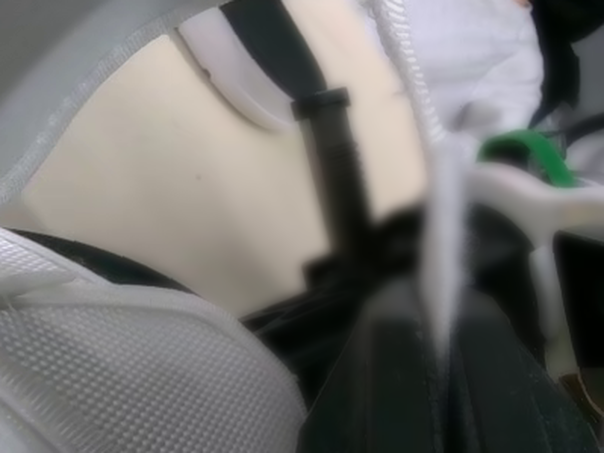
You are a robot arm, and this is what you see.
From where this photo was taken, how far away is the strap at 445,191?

Around 3.0 inches.

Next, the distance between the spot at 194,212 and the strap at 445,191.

Around 6.5 inches.

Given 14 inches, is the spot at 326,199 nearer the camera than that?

Yes.

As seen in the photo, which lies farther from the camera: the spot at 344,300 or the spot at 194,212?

The spot at 194,212.

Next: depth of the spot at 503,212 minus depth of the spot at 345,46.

Around -14.3 inches.

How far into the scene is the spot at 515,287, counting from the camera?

Around 5.3 inches.

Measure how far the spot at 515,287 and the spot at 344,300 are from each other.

Around 1.6 inches.

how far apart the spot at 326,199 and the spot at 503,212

Around 2.0 inches.

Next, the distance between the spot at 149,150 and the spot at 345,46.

Around 12.6 inches.

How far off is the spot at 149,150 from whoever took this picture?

Around 9.0 inches.

